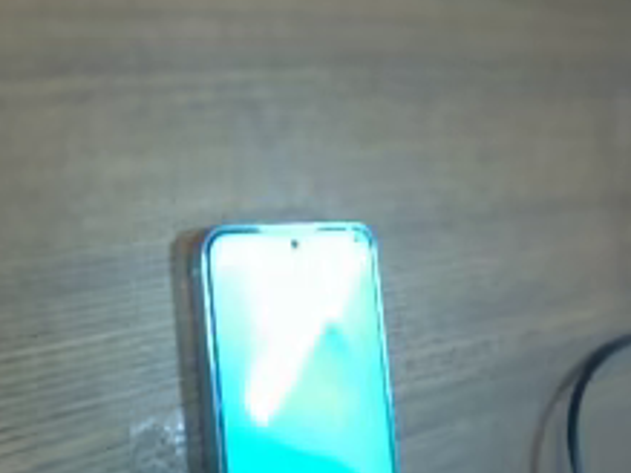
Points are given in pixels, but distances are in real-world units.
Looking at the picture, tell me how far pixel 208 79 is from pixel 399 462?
0.142 meters

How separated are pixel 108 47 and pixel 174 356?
0.090 m

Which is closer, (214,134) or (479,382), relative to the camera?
(214,134)

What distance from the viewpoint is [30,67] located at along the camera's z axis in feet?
0.795

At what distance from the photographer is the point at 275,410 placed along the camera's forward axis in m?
0.277

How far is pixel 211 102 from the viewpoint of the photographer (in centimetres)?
28.5

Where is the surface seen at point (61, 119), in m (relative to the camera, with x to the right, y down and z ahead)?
(-0.069, -0.032, 0.248)

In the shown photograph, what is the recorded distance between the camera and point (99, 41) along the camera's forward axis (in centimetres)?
25.9

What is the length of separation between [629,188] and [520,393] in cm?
12.7

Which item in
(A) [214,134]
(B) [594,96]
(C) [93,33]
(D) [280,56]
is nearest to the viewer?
(C) [93,33]

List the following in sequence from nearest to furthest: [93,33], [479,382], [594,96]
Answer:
[93,33] → [479,382] → [594,96]

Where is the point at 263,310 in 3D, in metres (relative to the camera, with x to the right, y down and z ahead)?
(-0.016, 0.022, 0.279)

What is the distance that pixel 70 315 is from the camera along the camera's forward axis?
242 mm

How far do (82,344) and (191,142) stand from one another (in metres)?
0.071

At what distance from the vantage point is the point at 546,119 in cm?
41.0

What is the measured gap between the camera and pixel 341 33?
33.0 cm

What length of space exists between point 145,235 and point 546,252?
193 millimetres

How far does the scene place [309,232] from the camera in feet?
0.969

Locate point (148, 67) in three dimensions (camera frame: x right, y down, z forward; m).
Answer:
(-0.049, -0.050, 0.270)

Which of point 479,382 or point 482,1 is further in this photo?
point 482,1

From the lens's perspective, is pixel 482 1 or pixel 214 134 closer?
pixel 214 134

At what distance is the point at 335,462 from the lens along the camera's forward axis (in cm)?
29.1

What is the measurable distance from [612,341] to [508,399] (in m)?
0.076
